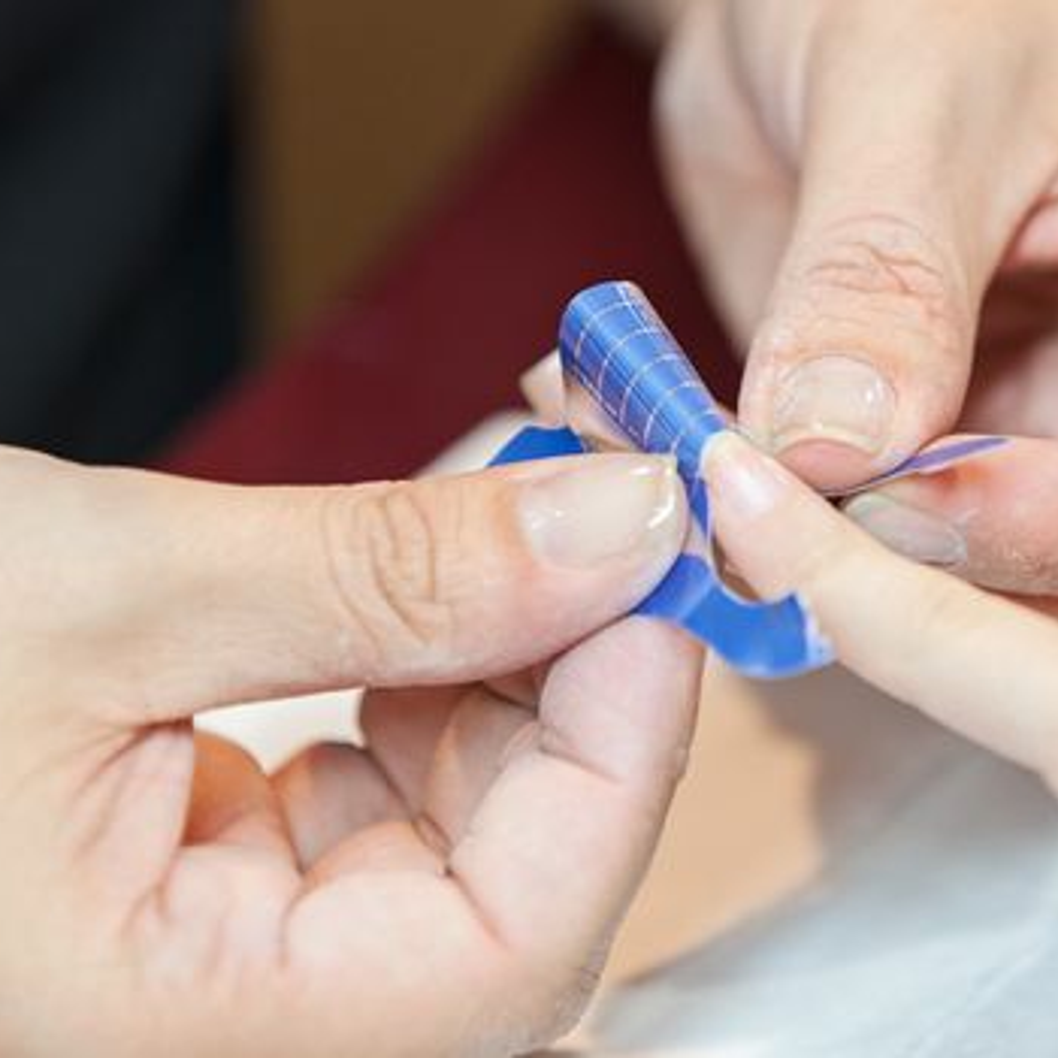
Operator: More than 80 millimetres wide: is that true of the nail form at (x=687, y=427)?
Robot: Nope.
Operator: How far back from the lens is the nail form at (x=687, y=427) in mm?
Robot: 368
